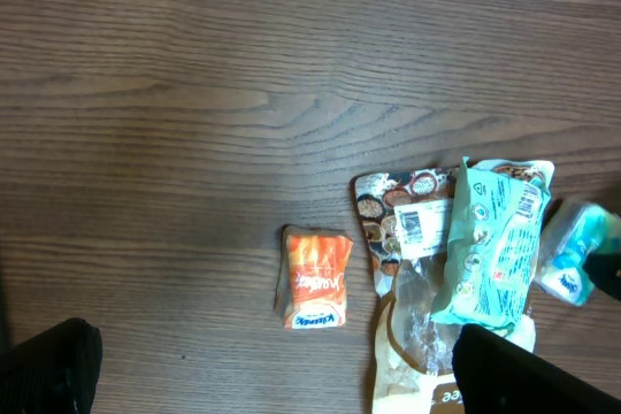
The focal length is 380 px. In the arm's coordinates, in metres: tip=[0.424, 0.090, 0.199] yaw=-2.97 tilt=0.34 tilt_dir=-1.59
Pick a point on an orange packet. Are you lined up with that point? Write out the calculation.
Orange packet: pixel (312, 285)
Where the gripper would land: (255, 219)
Error right in the image ≈ 0.042 m
Error up in the image ≈ -0.045 m
Image right, in the arm's axes = (cos(yaw), sin(yaw)) = (cos(-2.97), sin(-2.97)) = (-0.985, -0.171)
Image up, in the arm's axes = (-sin(yaw), cos(yaw)) = (0.171, -0.985)
Move = error right × image right + error up × image up = 0.042 × (-0.985, -0.171) + (-0.045) × (0.171, -0.985) = (-0.049, 0.037) m
New position = tip + move = (0.424, 0.090) + (-0.049, 0.037) = (0.375, 0.127) m
Distance to move = √((-0.049)² + 0.037²) = 0.061 m
Lined up (within 0.02 m)? 0.061 ≥ 0.02, so no
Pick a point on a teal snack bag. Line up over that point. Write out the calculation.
Teal snack bag: pixel (500, 196)
Where the gripper would land: (255, 219)
Error right in the image ≈ 0.173 m
Error up in the image ≈ 0.024 m
Image right, in the arm's axes = (cos(yaw), sin(yaw)) = (cos(-2.97), sin(-2.97)) = (-0.985, -0.171)
Image up, in the arm's axes = (-sin(yaw), cos(yaw)) = (0.171, -0.985)
Move = error right × image right + error up × image up = 0.173 × (-0.985, -0.171) + 0.024 × (0.171, -0.985) = (-0.166, -0.053) m
New position = tip + move = (0.424, 0.090) + (-0.166, -0.053) = (0.258, 0.037) m
Distance to move = √((-0.166)² + (-0.053)²) = 0.174 m
Lined up before moving (within 0.02 m)? 0.174 ≥ 0.02, so no
